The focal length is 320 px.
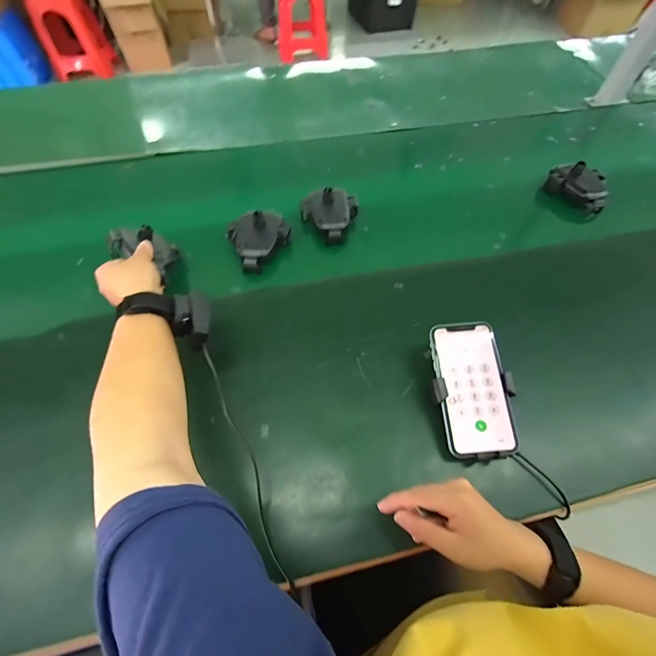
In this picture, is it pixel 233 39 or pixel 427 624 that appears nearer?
pixel 427 624

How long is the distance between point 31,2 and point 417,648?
2.752 meters

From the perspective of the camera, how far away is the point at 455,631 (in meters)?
0.215

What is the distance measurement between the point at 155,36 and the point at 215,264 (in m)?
2.058

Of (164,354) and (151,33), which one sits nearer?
(164,354)

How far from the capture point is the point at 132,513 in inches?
7.65

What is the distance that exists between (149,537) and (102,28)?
8.778 feet

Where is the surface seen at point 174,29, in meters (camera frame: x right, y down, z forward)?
(-0.963, -1.879, 2.025)

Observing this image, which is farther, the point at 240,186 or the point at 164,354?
the point at 240,186

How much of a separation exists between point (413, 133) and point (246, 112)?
37.9 cm

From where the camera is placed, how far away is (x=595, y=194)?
1.829ft

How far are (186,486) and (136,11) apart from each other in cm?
253.2

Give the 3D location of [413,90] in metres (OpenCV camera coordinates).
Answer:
(0.225, -0.622, 0.846)

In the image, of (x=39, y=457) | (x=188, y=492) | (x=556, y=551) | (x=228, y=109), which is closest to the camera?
(x=188, y=492)

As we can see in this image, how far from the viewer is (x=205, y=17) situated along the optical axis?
76.96 inches

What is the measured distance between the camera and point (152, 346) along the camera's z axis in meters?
0.299

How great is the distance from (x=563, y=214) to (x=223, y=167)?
66.6cm

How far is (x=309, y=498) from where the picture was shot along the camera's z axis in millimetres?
346

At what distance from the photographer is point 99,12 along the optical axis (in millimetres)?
1710

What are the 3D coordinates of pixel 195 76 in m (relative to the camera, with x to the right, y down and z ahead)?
(-0.334, -0.635, 0.815)

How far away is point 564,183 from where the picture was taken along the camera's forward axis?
568mm

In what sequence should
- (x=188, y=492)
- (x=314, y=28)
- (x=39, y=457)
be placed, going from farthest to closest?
1. (x=314, y=28)
2. (x=39, y=457)
3. (x=188, y=492)

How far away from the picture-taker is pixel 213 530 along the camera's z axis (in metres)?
0.196
